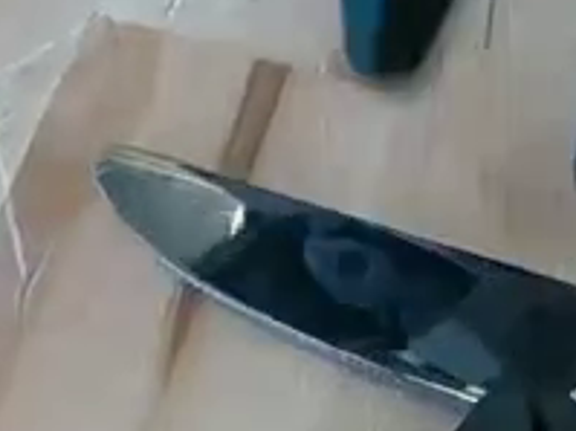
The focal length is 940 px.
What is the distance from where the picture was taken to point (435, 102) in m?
0.129

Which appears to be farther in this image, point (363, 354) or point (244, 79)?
point (244, 79)

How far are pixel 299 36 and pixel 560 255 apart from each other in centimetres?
4.7

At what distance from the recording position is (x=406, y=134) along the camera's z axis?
12.6cm

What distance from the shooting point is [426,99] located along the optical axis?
0.129m

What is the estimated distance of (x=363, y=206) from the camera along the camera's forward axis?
12.1 centimetres

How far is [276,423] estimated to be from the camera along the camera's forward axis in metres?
0.107

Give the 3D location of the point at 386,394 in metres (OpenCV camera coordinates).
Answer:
(0.012, 0.021, 0.109)

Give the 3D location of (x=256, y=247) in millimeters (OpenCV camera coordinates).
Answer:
(-3, 4, 114)

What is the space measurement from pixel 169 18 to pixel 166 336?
0.047 meters

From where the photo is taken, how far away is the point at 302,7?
0.446 ft

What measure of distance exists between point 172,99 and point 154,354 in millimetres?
35

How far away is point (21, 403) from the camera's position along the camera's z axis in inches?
4.26

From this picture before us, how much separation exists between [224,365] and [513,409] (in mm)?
34

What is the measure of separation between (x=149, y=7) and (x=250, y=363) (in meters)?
0.054

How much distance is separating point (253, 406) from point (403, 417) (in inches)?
0.68

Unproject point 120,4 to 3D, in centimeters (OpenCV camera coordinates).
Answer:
(-2.2, -2.9, 13.5)

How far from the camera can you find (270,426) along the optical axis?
10.7cm

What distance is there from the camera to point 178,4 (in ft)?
0.444
